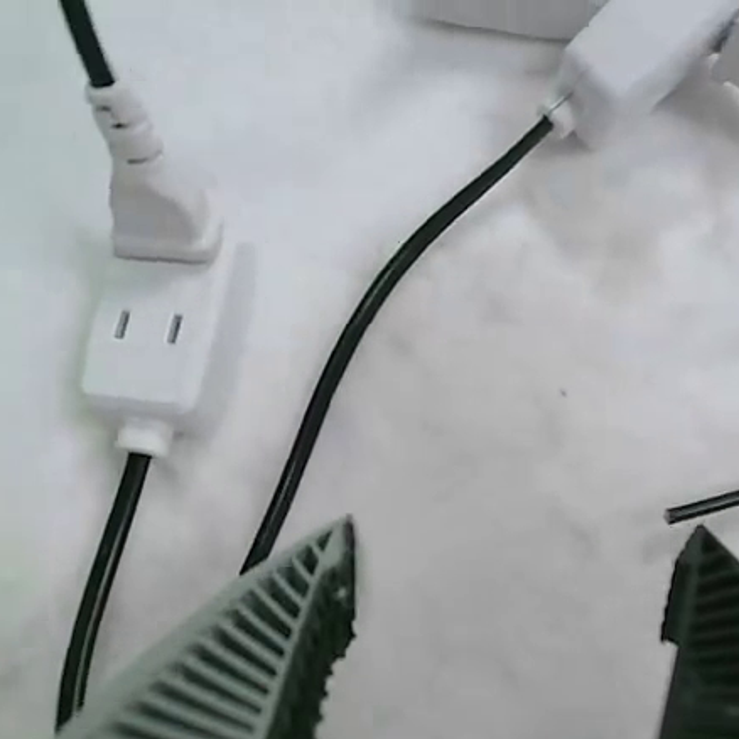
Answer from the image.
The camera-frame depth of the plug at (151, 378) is 14.8 centimeters.
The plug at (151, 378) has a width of 2.5 centimeters.
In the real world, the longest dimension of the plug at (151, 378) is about 3.8 centimeters.
